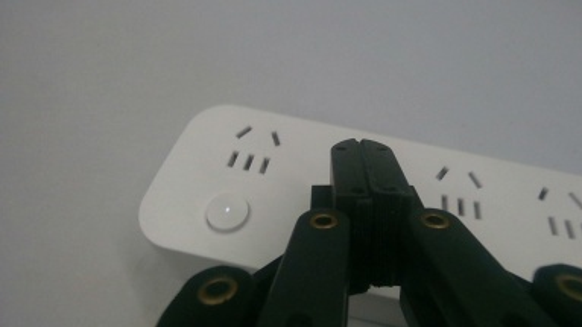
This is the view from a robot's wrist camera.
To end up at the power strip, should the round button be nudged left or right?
right

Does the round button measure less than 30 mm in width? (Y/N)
Y

